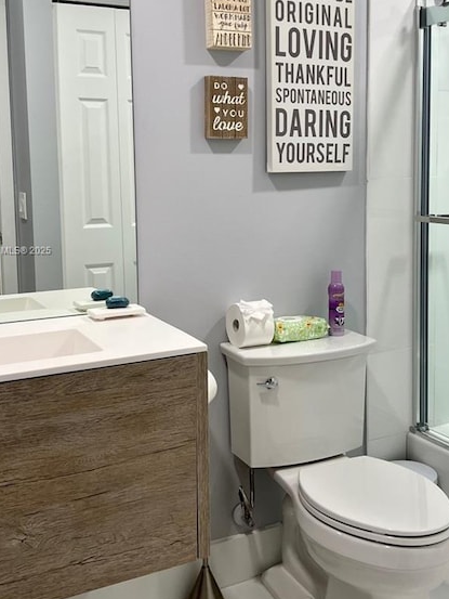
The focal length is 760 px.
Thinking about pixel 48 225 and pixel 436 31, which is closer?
pixel 48 225

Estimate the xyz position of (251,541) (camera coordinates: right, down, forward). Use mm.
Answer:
(86, 752, 2417)

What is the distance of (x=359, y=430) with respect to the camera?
7.62 ft

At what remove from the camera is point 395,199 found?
252 cm

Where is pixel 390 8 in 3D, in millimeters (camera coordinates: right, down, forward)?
(537, -945, 2383)

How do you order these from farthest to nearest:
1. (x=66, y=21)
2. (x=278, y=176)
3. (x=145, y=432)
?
1. (x=278, y=176)
2. (x=66, y=21)
3. (x=145, y=432)

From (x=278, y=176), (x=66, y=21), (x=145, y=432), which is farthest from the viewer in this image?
(x=278, y=176)

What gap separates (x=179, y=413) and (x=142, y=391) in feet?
0.34

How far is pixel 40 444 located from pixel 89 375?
0.52 ft

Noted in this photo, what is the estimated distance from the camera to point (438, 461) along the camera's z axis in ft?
8.30

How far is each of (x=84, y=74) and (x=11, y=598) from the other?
1.26 metres

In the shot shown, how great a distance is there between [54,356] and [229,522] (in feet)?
2.83

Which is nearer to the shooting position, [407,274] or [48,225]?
[48,225]

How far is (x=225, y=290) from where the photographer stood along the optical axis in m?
2.27

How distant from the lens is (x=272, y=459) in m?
2.21

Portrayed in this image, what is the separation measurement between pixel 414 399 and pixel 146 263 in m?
1.13

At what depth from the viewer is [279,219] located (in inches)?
91.2

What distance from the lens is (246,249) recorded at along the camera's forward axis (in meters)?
2.28

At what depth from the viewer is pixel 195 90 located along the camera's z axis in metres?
2.11

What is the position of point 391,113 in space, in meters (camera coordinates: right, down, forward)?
(0.55, -0.62, 2.45)

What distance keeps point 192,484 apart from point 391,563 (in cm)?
51

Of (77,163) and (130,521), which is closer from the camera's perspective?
(130,521)

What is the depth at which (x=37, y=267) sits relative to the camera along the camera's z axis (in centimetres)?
200
